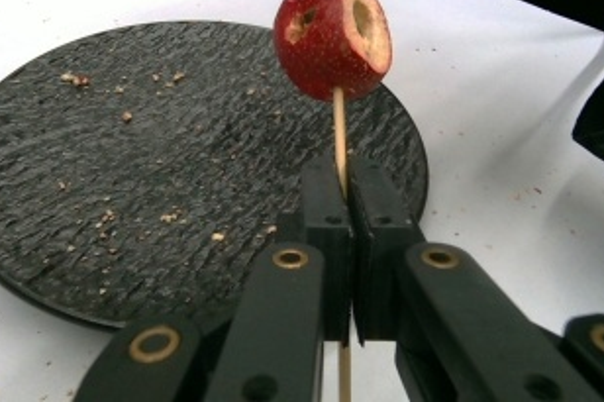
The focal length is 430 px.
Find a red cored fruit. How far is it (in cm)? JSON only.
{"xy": [332, 38], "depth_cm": 9.0}
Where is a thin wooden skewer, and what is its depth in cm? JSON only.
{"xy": [340, 169], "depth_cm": 10.0}
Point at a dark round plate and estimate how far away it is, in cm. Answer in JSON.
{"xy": [124, 175], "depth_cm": 18.9}
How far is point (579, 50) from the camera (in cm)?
37.4
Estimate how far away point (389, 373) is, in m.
0.151
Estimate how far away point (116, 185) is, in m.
0.183
